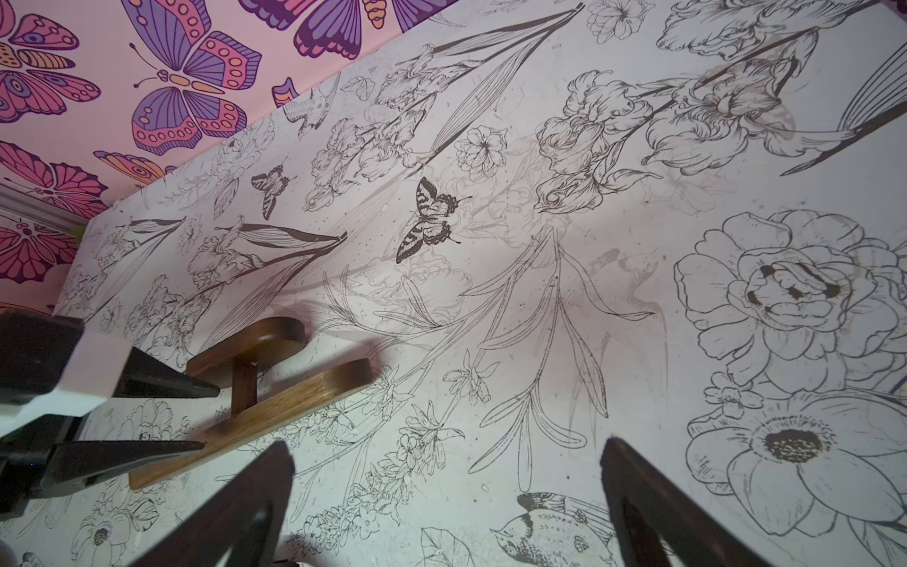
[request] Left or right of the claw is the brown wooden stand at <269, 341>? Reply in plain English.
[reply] The side of the gripper that the brown wooden stand at <269, 341> is on is the left.
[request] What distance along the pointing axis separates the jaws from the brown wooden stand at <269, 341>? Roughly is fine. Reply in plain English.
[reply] In the gripper's forward direction, the gap from the tips to the brown wooden stand at <269, 341> measures 0.17 meters.
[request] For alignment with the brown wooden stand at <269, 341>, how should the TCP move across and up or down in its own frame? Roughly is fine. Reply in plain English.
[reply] The sideways and vertical offset from the gripper's axis to the brown wooden stand at <269, 341> is 0.16 meters to the left and 0.09 meters down.
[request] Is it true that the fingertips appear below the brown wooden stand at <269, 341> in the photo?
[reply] Yes.
